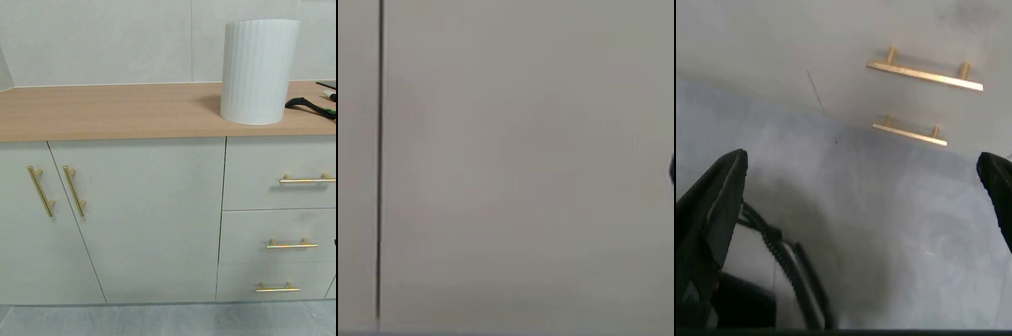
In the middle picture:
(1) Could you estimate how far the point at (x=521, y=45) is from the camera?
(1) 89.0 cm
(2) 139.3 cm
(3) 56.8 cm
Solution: 3
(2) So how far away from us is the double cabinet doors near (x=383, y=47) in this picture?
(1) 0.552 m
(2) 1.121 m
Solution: 1
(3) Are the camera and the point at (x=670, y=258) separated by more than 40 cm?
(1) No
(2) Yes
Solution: 2
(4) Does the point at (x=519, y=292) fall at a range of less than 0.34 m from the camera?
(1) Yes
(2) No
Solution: 2
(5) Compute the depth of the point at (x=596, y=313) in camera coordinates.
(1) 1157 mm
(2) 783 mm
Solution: 2
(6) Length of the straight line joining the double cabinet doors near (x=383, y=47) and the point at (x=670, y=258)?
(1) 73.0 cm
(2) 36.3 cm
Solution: 2
